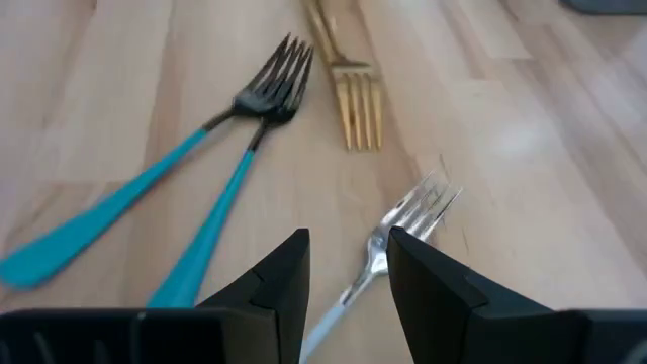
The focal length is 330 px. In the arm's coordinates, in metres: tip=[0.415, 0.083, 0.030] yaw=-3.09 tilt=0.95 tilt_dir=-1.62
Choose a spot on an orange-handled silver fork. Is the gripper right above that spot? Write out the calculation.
Orange-handled silver fork: at (423, 206)
Going straight down, the gripper lands at: (333, 276)
Offset right in the picture ≈ 0.047 m
Offset up in the picture ≈ 0.038 m
Picture right, in the arm's axes = (cos(yaw), sin(yaw)) = (cos(-3.09), sin(-3.09)) = (-0.999, -0.052)
Picture up, in the arm's axes = (-sin(yaw), cos(yaw)) = (0.052, -0.999)
Move = offset right · picture right + offset up · picture up = 0.047 · (-0.999, -0.052) + 0.038 · (0.052, -0.999) = (-0.045, -0.040) m
Goal = tip + move = (0.415, 0.083) + (-0.045, -0.040) = (0.370, 0.043) m
Length of the move = √((-0.045)² + (-0.040)²) = 0.060 m
Lined up (within 0.02 m)? 0.060 ≥ 0.02, so no
